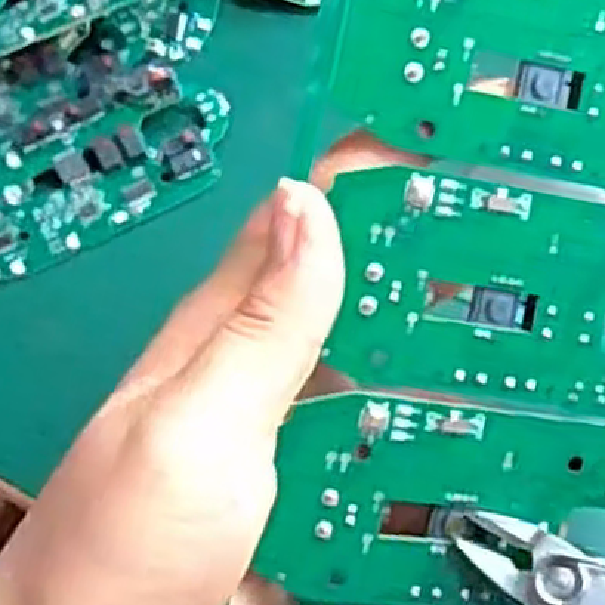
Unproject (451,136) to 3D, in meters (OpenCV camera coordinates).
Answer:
(0.031, -0.034, 0.224)

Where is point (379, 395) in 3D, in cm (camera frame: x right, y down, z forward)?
(1.6, 1.9, 23.2)

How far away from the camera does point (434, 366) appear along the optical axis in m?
0.233

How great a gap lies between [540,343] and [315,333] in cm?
5.6

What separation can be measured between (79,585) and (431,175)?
10.3 centimetres

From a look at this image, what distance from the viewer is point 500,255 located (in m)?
0.232

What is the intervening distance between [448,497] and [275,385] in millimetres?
56

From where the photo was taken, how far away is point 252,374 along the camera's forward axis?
0.204 m

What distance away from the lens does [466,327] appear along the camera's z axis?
9.18 inches

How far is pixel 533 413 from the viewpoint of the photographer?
24.0 cm

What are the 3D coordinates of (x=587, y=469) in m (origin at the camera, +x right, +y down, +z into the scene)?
(0.064, 0.038, 0.246)

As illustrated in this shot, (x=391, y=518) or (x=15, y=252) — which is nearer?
(x=391, y=518)

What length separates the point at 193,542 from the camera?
20.1cm

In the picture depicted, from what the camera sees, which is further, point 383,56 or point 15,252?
point 15,252

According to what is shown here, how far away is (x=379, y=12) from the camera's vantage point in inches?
8.54

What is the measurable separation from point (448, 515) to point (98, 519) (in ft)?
0.257

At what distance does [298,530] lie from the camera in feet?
0.767

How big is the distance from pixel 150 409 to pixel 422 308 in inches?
2.39

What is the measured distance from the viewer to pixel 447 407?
23.5 centimetres

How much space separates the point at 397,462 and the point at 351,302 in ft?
0.120
